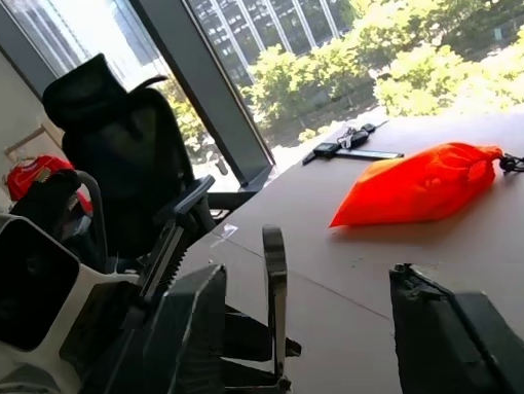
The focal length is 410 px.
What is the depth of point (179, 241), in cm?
19.1
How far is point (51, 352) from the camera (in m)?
0.167
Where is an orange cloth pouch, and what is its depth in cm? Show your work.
Location: (421, 183)
Edge pixels: (338, 209), (495, 167)
Span in pixels = √((495 − 338)² + (209 − 167)²) = 163 px
Actual span ≈ 18.8 cm
Distance = focal length × actual span / span in pixels = 410 × 18.8 / 163 = 47.3 cm
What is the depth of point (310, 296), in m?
0.485
